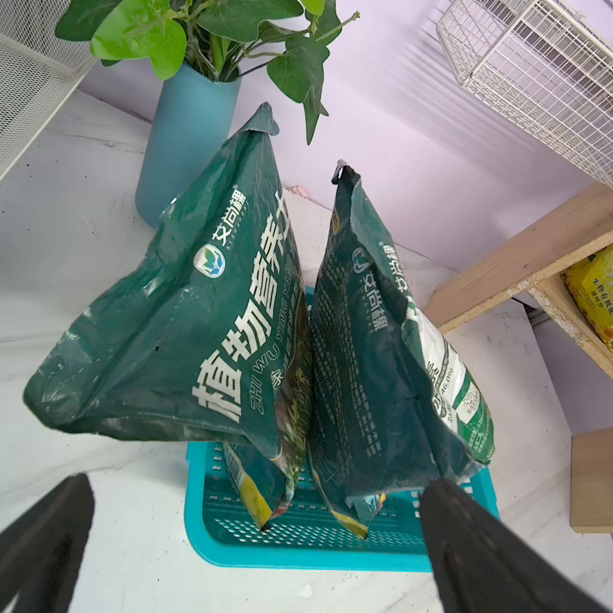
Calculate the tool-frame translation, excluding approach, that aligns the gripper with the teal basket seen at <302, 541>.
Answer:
32 millimetres right, 217 millimetres down
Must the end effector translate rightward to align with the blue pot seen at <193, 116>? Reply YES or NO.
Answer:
NO
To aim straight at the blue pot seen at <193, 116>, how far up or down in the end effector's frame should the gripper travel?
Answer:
88 millimetres up
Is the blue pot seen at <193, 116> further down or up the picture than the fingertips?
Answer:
up
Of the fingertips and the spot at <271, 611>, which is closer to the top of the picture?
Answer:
the fingertips
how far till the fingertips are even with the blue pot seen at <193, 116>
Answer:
334 millimetres
